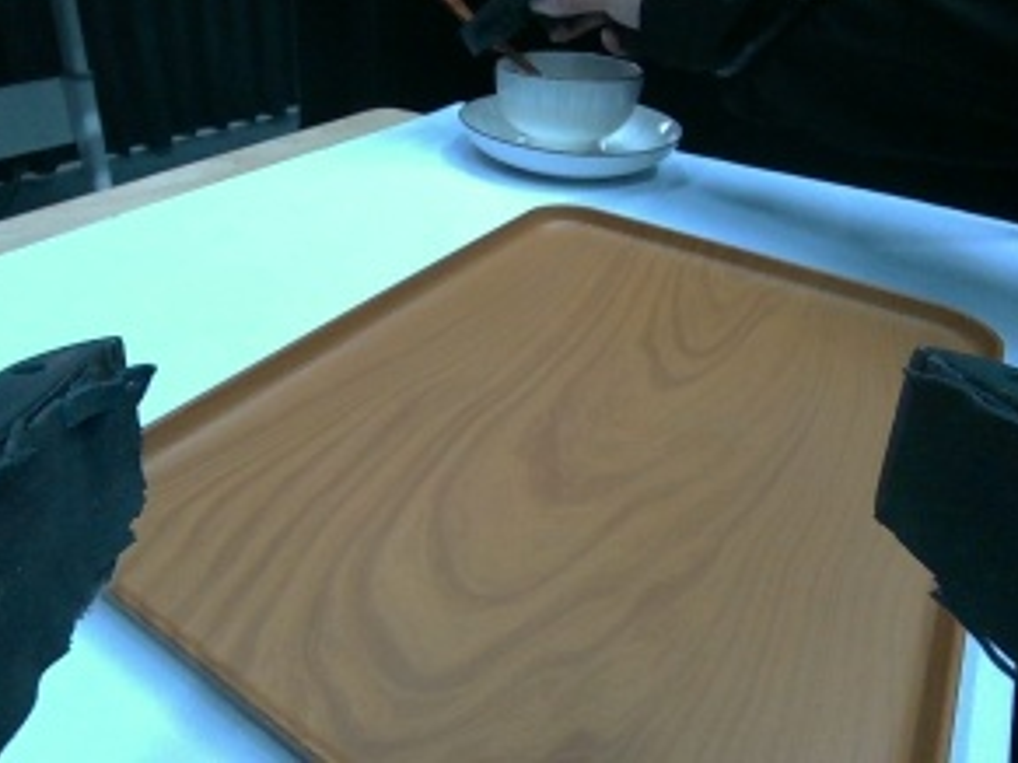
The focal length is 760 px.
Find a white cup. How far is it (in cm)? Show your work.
Position in the image: (564, 106)
Edge pixels: (498, 101), (634, 101)
Apparent size = 634 - 498 = 136 px
True size ≈ 10.5 cm
Depth = focal length · true size / apparent size = 760 · 10.5 / 136 = 58.7 cm
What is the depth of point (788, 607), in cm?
24.2
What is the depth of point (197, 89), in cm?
248.9
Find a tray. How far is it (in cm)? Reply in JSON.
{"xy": [515, 544], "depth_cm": 26.0}
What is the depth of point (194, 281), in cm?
42.1
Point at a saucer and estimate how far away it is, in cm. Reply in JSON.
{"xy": [631, 152], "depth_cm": 58.4}
